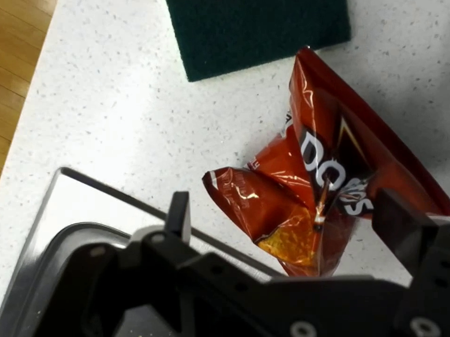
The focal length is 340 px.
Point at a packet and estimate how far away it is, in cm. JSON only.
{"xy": [295, 199], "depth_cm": 21.8}
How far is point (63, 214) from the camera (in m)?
0.295
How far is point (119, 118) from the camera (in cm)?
26.5
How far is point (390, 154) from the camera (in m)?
0.193
